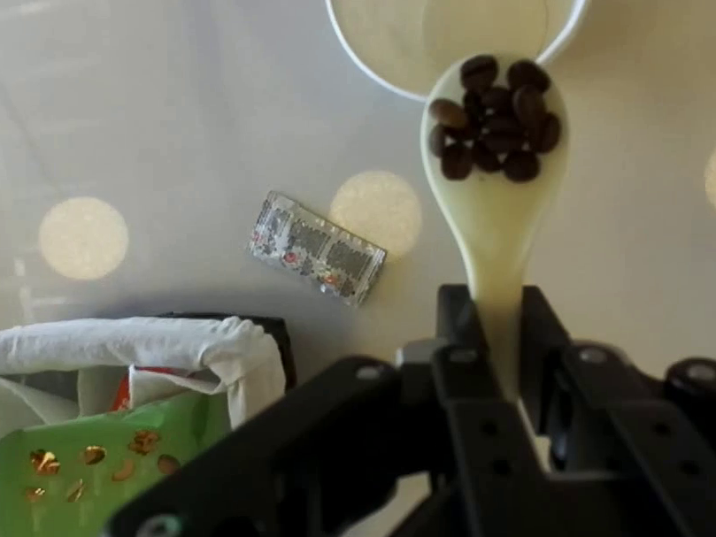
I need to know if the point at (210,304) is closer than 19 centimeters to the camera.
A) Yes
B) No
B
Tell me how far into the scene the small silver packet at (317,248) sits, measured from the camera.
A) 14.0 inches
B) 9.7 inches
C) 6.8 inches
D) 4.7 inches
A
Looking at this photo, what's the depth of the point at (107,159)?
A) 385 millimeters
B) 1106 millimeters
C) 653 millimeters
A
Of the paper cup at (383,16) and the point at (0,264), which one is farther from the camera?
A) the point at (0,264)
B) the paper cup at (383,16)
A
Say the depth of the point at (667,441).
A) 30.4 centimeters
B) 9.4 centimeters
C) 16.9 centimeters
B
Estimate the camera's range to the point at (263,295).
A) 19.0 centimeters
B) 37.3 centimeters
B
